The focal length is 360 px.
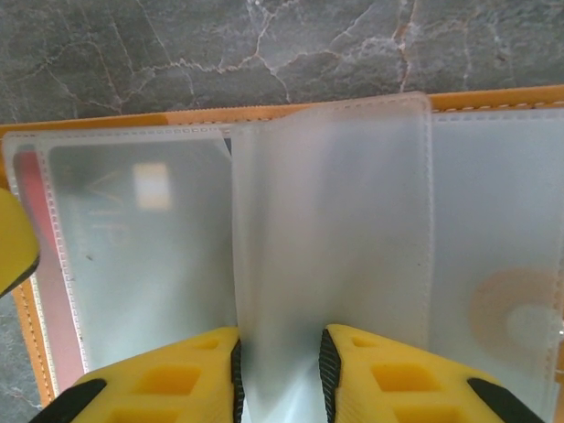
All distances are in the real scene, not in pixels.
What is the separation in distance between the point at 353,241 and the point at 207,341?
3.9 centimetres

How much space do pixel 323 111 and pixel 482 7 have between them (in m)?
0.04

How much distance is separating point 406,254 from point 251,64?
2.22 inches

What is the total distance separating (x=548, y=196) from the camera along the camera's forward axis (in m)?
0.07

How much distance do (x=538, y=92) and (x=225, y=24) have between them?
0.228 ft

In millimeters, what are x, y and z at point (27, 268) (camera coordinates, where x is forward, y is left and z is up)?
(69, 49, -11)

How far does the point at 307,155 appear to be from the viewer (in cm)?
7.5

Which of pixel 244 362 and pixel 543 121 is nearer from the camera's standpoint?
pixel 543 121

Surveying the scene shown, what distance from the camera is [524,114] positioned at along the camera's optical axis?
0.07 m

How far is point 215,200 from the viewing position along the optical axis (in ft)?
0.28

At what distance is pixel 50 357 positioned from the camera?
0.12 metres

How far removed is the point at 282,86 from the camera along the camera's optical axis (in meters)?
0.08

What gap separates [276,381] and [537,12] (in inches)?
3.96

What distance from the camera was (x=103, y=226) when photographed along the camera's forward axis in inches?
3.64

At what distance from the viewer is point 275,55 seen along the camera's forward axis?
82 millimetres

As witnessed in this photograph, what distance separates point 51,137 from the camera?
0.09 meters

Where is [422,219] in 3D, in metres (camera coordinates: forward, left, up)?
(0.077, -0.030, -0.002)

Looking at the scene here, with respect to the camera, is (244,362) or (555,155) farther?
(244,362)

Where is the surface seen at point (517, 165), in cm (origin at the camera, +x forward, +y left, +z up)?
(7.1, -4.8, 0.9)

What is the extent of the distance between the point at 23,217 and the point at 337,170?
0.06 meters
